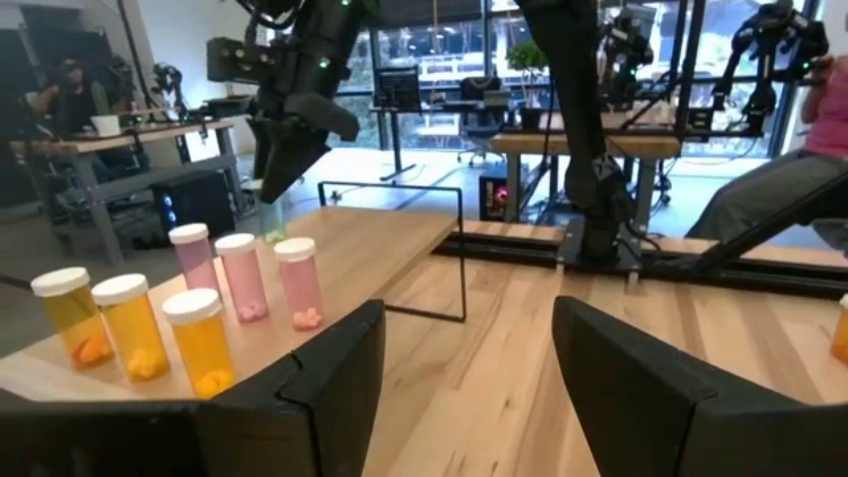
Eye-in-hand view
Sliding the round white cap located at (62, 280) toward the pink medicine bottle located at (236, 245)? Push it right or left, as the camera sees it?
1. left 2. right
2
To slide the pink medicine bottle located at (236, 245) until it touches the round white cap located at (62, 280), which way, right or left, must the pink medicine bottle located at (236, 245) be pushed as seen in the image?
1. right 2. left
2
